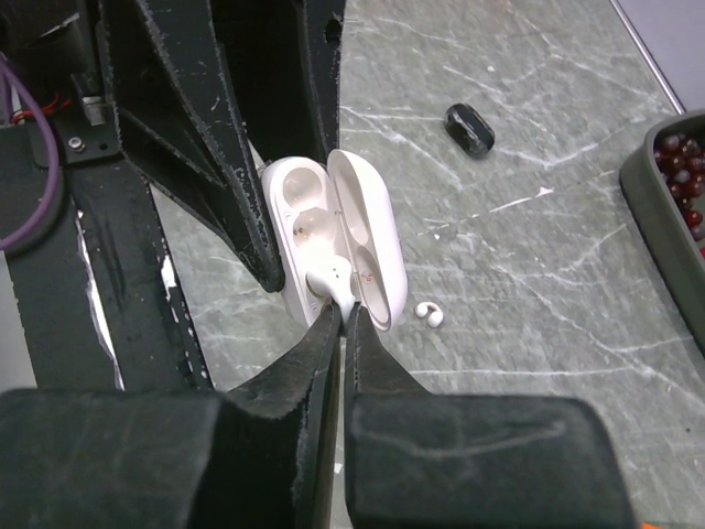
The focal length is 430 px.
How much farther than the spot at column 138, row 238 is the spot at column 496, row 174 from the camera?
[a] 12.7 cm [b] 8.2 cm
a
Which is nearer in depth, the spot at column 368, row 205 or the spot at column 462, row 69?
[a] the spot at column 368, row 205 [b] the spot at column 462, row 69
a
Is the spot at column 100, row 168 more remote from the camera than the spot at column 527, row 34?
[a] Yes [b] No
b
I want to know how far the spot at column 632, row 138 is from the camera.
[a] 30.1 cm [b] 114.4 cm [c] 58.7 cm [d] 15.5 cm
c
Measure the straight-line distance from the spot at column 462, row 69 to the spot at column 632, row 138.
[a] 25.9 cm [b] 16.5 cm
a
